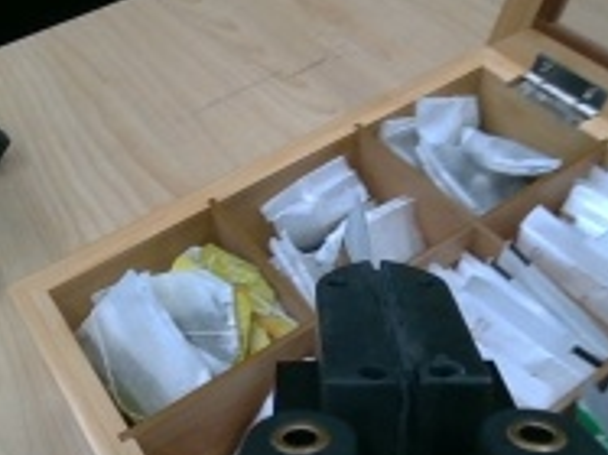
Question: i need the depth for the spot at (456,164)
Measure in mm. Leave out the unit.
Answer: 285

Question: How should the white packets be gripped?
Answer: Gently, to avoid tearing them

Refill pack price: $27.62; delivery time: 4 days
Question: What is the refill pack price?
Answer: $27.62

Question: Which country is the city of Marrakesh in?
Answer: Marrakesh is in Morocco.

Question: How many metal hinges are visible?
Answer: One

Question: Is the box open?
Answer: Yes, the box is open.

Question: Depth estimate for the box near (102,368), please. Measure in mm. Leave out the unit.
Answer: 240

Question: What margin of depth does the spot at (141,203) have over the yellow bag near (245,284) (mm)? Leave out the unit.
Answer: 128

